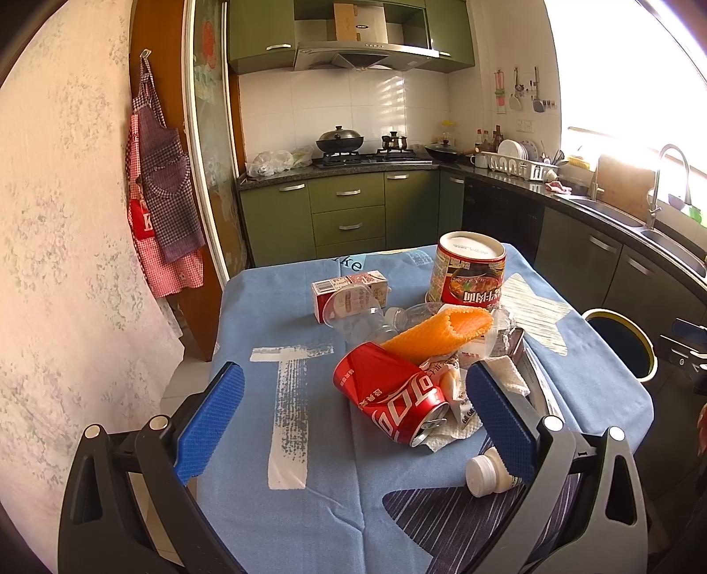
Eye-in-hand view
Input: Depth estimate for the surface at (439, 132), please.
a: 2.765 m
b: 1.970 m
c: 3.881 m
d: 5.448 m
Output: b: 1.970 m
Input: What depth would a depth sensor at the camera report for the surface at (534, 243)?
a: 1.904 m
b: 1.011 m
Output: b: 1.011 m
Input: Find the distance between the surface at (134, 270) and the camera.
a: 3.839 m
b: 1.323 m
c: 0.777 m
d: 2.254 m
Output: c: 0.777 m
